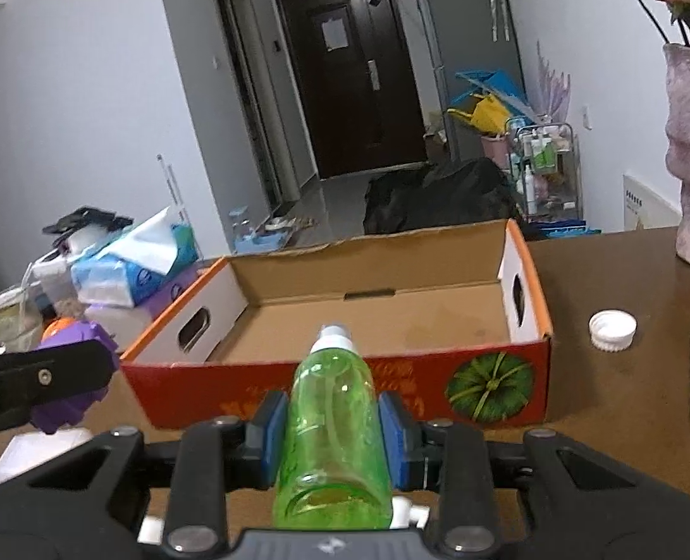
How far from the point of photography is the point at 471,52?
2613mm

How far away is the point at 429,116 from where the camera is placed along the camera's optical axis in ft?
14.52

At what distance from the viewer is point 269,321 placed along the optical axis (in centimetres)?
52.7

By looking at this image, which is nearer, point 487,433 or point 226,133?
point 487,433

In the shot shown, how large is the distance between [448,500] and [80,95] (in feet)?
10.85

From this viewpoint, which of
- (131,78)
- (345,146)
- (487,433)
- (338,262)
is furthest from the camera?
(345,146)

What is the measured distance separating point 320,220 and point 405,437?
11.287 feet

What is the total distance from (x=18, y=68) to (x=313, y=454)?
3.72 metres

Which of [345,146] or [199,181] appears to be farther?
[345,146]

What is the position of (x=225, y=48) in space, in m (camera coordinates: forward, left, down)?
(3.158, 0.886, -1.740)

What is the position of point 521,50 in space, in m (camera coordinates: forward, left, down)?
(2.444, -1.061, -1.374)

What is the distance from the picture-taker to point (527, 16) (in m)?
2.09

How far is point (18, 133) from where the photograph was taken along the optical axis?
2.74 m

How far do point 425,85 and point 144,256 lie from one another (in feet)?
14.33

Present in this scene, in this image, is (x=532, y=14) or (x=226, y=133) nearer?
(x=532, y=14)

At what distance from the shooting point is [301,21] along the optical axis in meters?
4.21

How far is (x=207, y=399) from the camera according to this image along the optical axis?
1.123 ft

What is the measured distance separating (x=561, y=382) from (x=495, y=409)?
0.07m

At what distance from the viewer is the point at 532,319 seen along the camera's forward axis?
12.25 inches

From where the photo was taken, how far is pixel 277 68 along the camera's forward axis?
13.460 ft

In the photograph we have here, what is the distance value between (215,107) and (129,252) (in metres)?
2.76

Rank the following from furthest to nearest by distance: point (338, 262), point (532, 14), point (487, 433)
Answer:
point (532, 14), point (338, 262), point (487, 433)

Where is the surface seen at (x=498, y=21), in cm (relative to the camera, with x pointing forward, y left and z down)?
(249.4, -95.3, -160.0)
